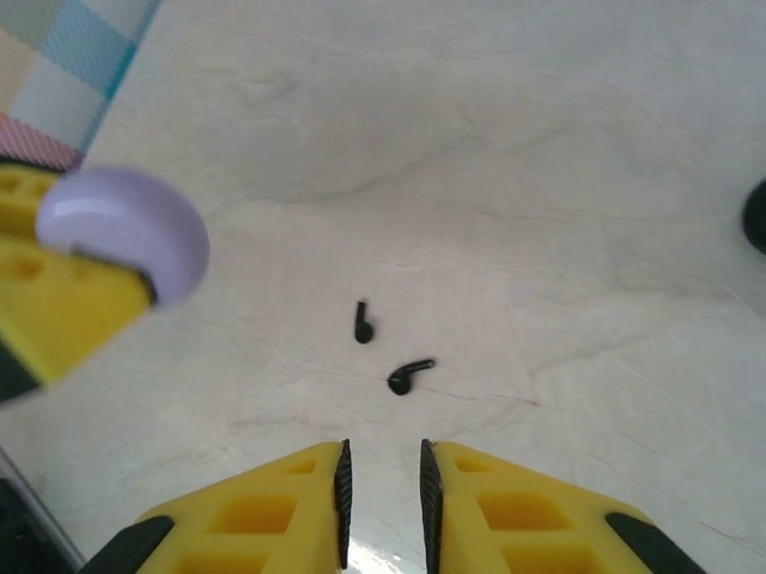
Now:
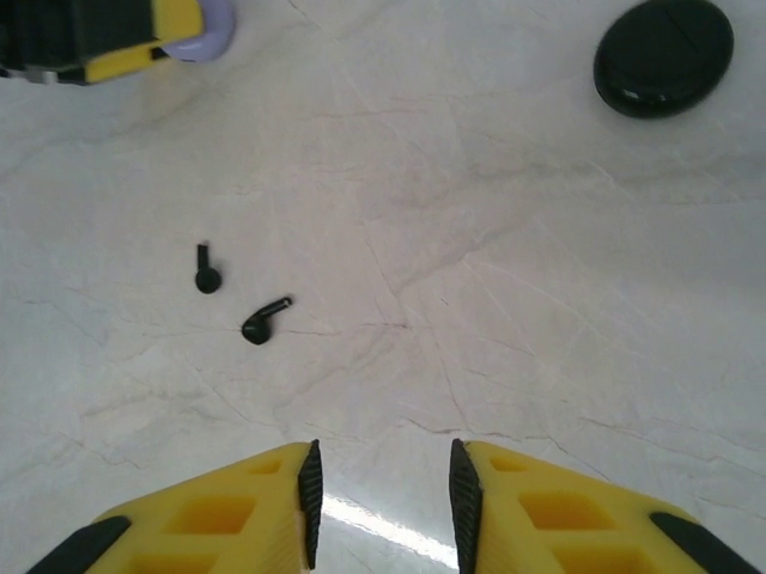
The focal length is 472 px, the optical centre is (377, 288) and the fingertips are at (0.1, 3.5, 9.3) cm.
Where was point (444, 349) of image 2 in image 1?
[570, 431]
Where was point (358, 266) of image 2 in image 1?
[499, 344]
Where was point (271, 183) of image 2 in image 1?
[429, 261]
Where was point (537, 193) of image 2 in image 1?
[675, 310]
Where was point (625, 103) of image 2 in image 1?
out of view
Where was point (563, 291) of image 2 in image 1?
[691, 400]
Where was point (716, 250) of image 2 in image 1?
out of view
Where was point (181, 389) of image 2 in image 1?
[321, 420]
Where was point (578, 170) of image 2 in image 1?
[717, 296]
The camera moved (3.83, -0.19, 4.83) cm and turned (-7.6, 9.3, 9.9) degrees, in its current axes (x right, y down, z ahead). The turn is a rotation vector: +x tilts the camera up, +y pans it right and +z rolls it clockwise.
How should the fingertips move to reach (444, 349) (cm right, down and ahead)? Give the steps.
In image 1: (570, 431)
Lens distortion: small
Corrected for the turn = (570, 431) rotated by (7.6, -9.3, -9.9) degrees = (497, 334)
Parallax in x = 497 - 444 = 53 px
Pixels from centre = 497 - 377 = 120 px
Depth = (focal length × move right - pixels from centre × move ahead) / parallax = (472 × 3.83 - 120 × 4.83) / 53 = (1807.76 - 579.6) / 53 = 1228.16 / 53 = 23.2 cm
Right of the camera = (x - centre x) × depth / focal length = (444 - 377) × 23.2 / 472 = 3.3 cm
Down from the camera = (y - centre y) × depth / focal length = (349 - 288) × 23.2 / 472 = 3.0 cm
Offset = (right, down, depth) - fingertips = (3.3, 3.0, 23.2) - (0.1, 3.5, 9.3) = (3.2, -0.5, 13.9) cm
Between the fingers? no
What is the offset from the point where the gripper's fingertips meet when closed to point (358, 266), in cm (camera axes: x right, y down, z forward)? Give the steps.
In image 1: (499, 344)
Lens distortion: small
Corrected for the turn = (499, 344) rotated by (7.6, -9.3, -9.9) degrees = (422, 266)
Parallax in x = 422 - 358 = 64 px
Pixels from centre = 422 - 377 = 45 px
Depth = (focal length × move right - pixels from centre × move ahead) / parallax = (472 × 3.83 - 45 × 4.83) / 64 = (1807.76 - 217.35) / 64 = 1590.41 / 64 = 24.9 cm
Right of the camera = (x - centre x) × depth / focal length = (358 - 377) × 24.9 / 472 = -1.0 cm
Down from the camera = (y - centre y) × depth / focal length = (266 - 288) × 24.9 / 472 = -1.2 cm
Offset = (right, down, depth) - fingertips = (-1.0, -1.2, 24.9) - (0.1, 3.5, 9.3) = (-1.1, -4.7, 15.6) cm
Between the fingers? no
